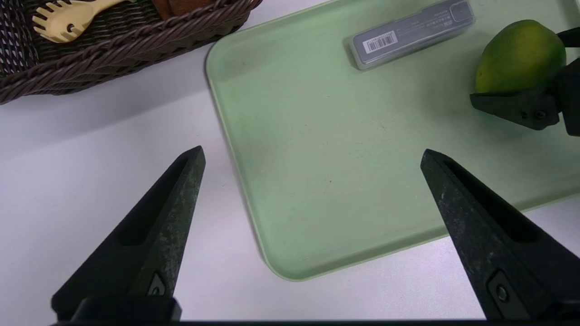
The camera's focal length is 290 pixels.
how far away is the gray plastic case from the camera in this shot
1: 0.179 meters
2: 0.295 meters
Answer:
2: 0.295 meters
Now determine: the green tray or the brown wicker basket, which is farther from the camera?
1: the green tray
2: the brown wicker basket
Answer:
1: the green tray
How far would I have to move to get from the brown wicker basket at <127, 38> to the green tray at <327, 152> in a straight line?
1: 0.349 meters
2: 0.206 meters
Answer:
2: 0.206 meters
